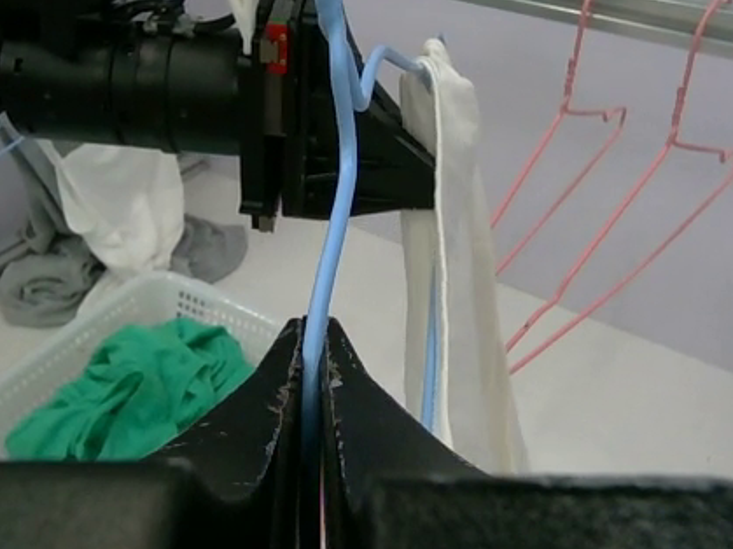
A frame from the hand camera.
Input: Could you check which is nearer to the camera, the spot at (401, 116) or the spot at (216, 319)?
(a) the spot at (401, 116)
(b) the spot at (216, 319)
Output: a
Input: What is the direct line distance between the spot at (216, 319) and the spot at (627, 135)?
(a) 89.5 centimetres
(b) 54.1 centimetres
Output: b
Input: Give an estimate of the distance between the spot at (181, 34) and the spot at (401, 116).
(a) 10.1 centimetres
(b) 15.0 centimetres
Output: a
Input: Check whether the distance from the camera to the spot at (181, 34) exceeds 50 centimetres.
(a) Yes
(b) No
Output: b
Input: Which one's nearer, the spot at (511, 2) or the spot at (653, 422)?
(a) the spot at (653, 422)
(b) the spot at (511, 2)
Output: b
